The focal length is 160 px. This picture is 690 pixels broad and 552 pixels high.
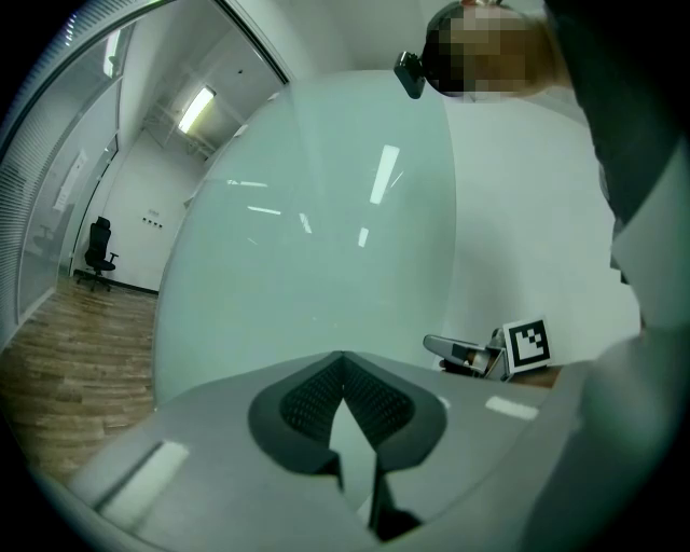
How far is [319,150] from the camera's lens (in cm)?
43.5

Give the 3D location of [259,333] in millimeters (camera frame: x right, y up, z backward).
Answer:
(-198, -139, -339)

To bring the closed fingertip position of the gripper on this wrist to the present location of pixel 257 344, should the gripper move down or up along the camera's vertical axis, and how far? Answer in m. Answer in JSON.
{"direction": "down", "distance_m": 0.112}

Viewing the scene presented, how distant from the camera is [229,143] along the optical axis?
47.3 cm

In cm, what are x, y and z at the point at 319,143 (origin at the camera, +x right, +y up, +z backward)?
(-8.2, 42.1, -44.2)

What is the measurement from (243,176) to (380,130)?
19.71 inches

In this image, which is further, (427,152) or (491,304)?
(427,152)

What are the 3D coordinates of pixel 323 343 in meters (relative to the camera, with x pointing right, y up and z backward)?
(-0.046, -0.153, -0.339)

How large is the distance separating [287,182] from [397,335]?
0.488 meters

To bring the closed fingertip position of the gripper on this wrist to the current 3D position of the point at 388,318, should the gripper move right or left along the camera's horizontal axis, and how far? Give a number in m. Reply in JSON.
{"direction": "right", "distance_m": 0.091}

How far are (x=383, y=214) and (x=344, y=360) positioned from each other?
1.295ft

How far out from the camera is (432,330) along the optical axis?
335 mm

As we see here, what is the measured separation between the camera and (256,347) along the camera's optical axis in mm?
333

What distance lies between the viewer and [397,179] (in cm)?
43.3

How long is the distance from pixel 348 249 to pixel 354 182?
0.640 ft

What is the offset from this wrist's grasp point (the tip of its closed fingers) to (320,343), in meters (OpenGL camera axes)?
(-0.061, -0.100, -0.229)

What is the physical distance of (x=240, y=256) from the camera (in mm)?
368

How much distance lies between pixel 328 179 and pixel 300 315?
1.188 feet

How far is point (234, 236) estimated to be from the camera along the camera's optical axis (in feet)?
1.239

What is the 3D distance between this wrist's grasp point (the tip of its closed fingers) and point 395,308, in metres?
0.274

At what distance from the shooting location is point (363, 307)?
14.41 inches

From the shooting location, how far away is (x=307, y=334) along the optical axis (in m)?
0.341

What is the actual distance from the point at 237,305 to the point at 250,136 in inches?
25.28
